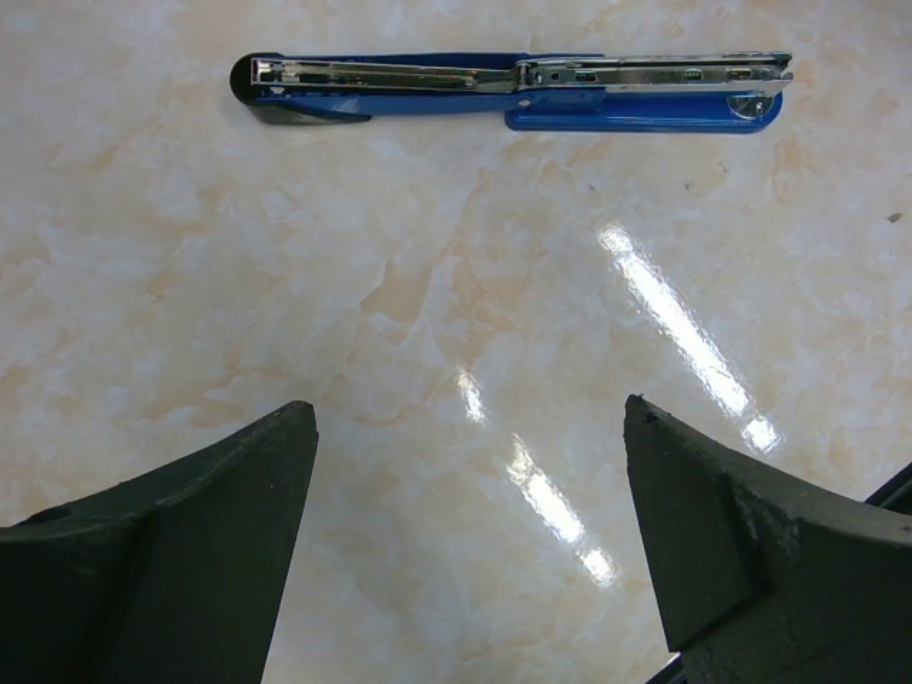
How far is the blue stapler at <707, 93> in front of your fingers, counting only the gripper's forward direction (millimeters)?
I'd say 205 mm.
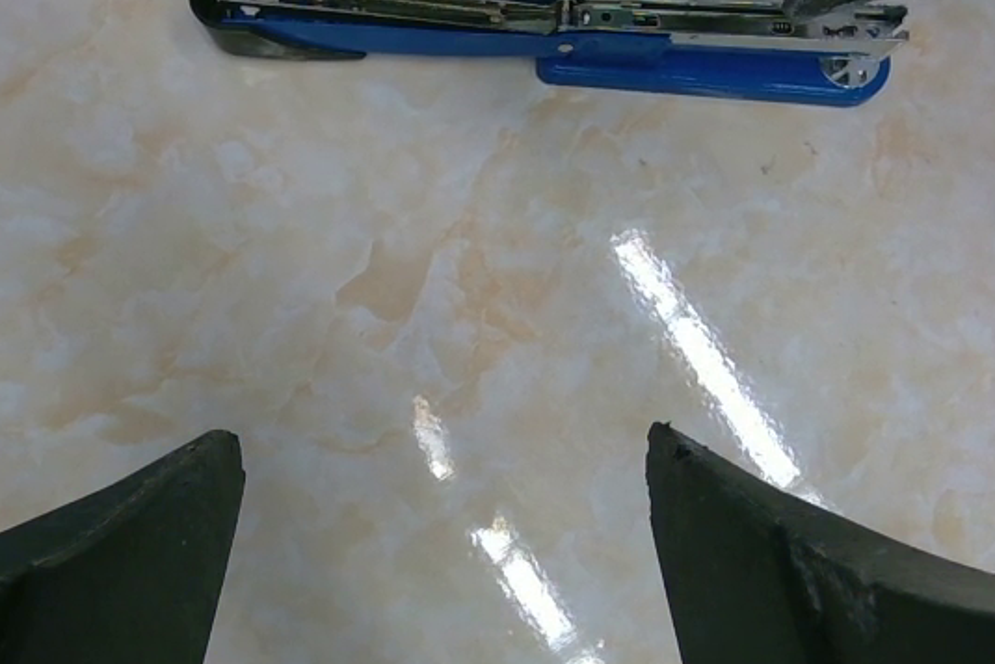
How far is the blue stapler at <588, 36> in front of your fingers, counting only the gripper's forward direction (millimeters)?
I'd say 194 mm.
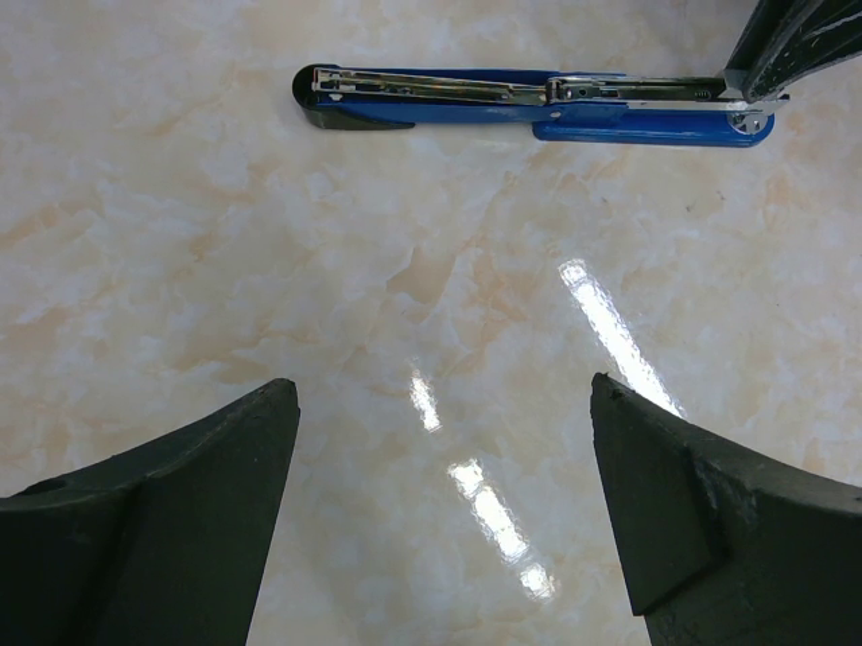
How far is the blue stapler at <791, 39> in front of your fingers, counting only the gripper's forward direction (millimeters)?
I'd say 187 mm.
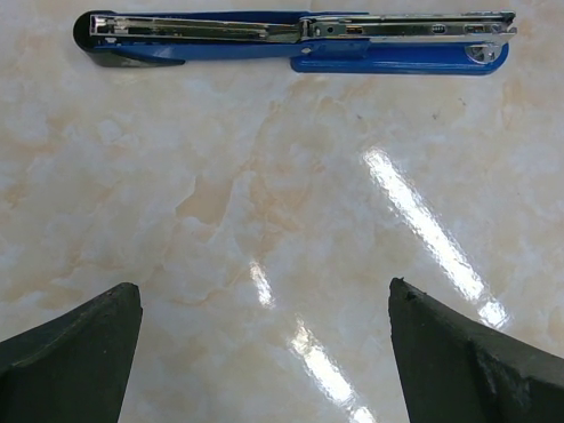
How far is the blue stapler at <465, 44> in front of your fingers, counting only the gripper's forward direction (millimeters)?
I'd say 209 mm.
